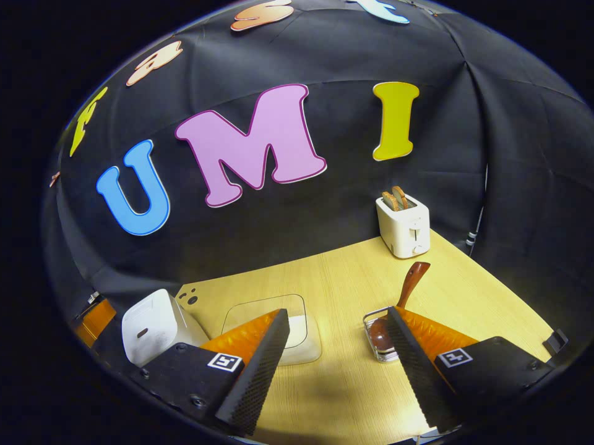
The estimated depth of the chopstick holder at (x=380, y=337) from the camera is 28 centimetres.
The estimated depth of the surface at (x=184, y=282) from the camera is 72 centimetres.
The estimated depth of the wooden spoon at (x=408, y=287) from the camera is 27 centimetres.
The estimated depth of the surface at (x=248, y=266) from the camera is 72 centimetres.
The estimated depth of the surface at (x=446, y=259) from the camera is 46 centimetres.
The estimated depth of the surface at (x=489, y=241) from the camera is 53 centimetres.
